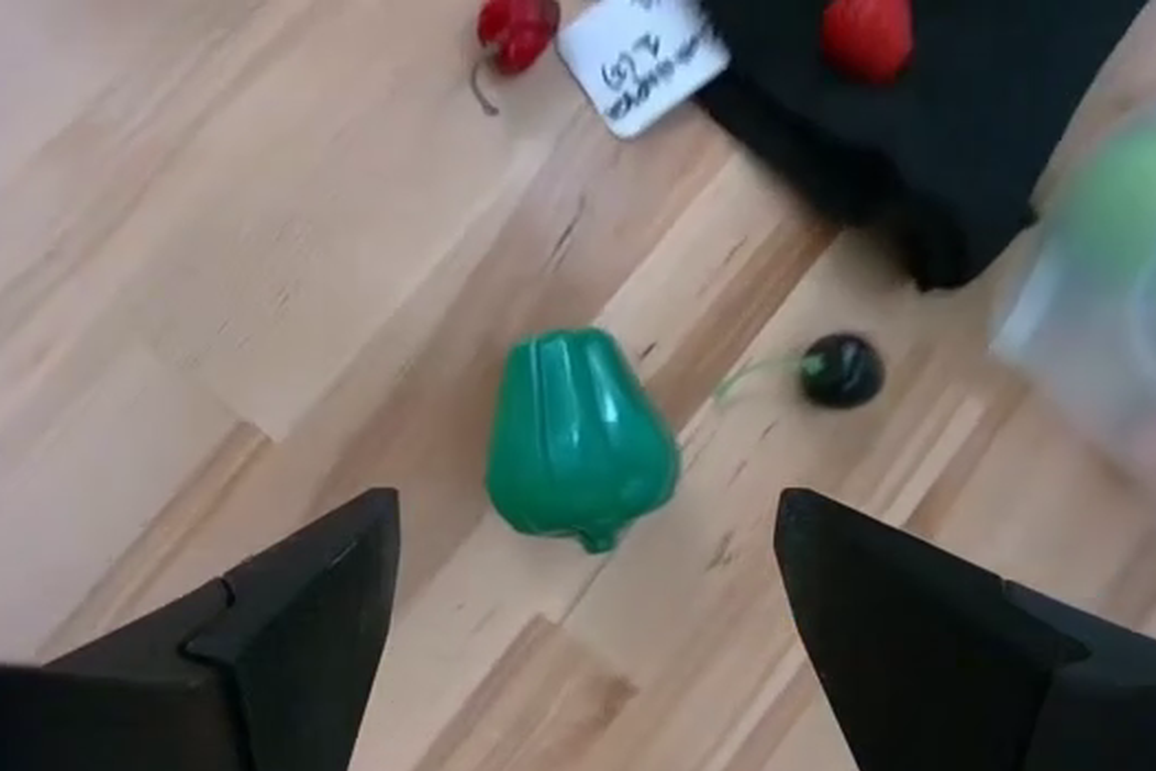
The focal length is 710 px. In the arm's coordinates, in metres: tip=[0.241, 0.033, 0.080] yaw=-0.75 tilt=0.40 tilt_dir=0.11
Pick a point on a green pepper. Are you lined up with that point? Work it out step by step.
Green pepper: at (585, 453)
Going straight down, the gripper lands at: (505, 465)
Gap right in the picture ~ 0.018 m
Gap up in the picture ~ 0.003 m
Picture right, in the arm's axes = (cos(yaw), sin(yaw)) = (cos(-0.75), sin(-0.75)) = (0.732, -0.682)
Picture up, in the arm's axes = (-sin(yaw), cos(yaw)) = (0.682, 0.732)
Move = gap right * picture right + gap up * picture up = 0.018 * (0.732, -0.682) + 0.003 * (0.682, 0.732) = (0.015, -0.010) m
Target = tip + move = (0.241, 0.033) + (0.015, -0.010) = (0.256, 0.023) m
Length of the move = sqrt(0.015**2 + (-0.010)**2) = 0.018 m
Lined up (within 0.02 m)? 0.018 < 0.02, so yes
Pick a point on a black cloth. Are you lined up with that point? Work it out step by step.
Black cloth: at (917, 154)
Going straight down, the gripper lands at: (505, 465)
Gap right in the picture ~ 0.130 m
Gap up in the picture ~ 0.087 m
Picture right, in the arm's axes = (cos(yaw), sin(yaw)) = (cos(-0.75), sin(-0.75)) = (0.732, -0.682)
Picture up, in the arm's axes = (-sin(yaw), cos(yaw)) = (0.682, 0.732)
Move = gap right * picture right + gap up * picture up = 0.130 * (0.732, -0.682) + 0.087 * (0.682, 0.732) = (0.154, -0.025) m
Target = tip + move = (0.241, 0.033) + (0.154, -0.025) = (0.395, 0.008) m
Length of the move = sqrt(0.154**2 + (-0.025)**2) = 0.156 m
Lined up (within 0.02 m)? 0.156 >= 0.02, so no
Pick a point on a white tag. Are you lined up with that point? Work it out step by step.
White tag: at (645, 53)
Going straight down, the gripper lands at: (505, 465)
Gap right in the picture ~ 0.047 m
Gap up in the picture ~ 0.114 m
Picture right, in the arm's axes = (cos(yaw), sin(yaw)) = (cos(-0.75), sin(-0.75)) = (0.732, -0.682)
Picture up, in the arm's axes = (-sin(yaw), cos(yaw)) = (0.682, 0.732)
Move = gap right * picture right + gap up * picture up = 0.047 * (0.732, -0.682) + 0.114 * (0.682, 0.732) = (0.112, 0.051) m
Target = tip + move = (0.241, 0.033) + (0.112, 0.051) = (0.353, 0.084) m
Length of the move = sqrt(0.112**2 + 0.051**2) = 0.123 m
Lined up (within 0.02 m)? 0.123 >= 0.02, so no
